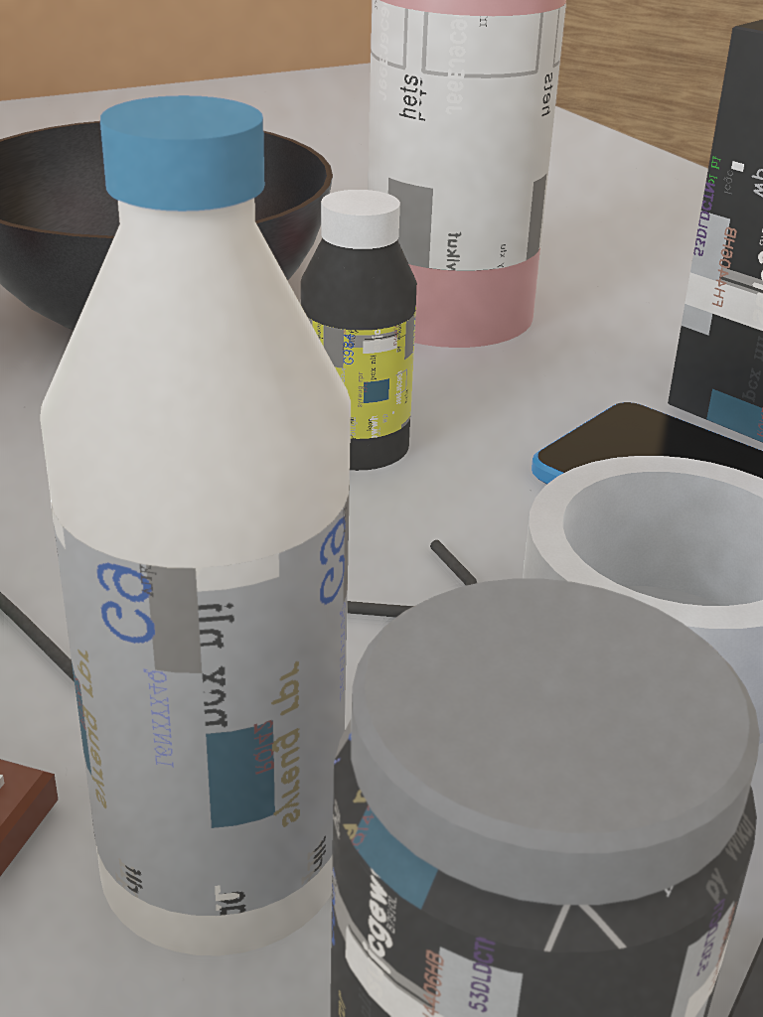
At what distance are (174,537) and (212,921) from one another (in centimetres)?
11.2

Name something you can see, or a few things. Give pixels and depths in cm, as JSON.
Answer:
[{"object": "jar", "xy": [538, 809], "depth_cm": 18.3}]

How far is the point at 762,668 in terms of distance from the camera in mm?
363

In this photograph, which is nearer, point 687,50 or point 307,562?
point 307,562

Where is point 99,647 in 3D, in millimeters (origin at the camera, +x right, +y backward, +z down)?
(-60, -267, 30)

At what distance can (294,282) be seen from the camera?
68.0 centimetres

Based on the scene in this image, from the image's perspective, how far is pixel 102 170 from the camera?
0.680 meters

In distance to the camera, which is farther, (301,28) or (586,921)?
(301,28)

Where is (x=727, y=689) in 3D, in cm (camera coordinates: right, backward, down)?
(5.7, -20.7, 3.0)

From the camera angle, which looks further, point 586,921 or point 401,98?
point 401,98

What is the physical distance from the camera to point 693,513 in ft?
1.415

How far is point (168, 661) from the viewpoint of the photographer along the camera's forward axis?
0.261 metres

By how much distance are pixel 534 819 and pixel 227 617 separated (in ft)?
0.311

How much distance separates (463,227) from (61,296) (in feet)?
0.611

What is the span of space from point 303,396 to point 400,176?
0.359m

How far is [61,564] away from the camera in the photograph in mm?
270

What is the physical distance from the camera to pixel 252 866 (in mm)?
297

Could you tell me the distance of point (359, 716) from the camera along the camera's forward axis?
201 millimetres
